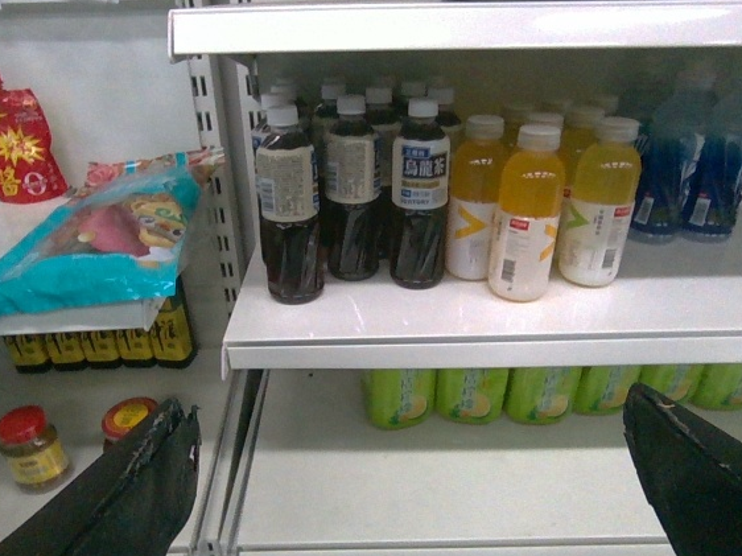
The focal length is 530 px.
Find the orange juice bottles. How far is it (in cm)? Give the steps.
Position in the image: (530, 214)
Endpoints: (514, 300), (541, 125)
Size in the image = √((541 − 514)² + (300 − 125)²) = 177 px
Physical size ≈ 18.8 cm
Distance from the camera = focal length × physical size / size in the image = 530 × 18.8 / 177 = 56.3 cm
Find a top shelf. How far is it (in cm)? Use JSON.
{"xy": [450, 25], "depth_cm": 39.4}
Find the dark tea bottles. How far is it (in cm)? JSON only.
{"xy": [351, 200], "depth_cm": 59.8}
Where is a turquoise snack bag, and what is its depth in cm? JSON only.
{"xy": [82, 244], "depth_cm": 52.6}
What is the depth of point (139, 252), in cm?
52.5
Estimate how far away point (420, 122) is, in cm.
55.4
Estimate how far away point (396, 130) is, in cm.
60.1
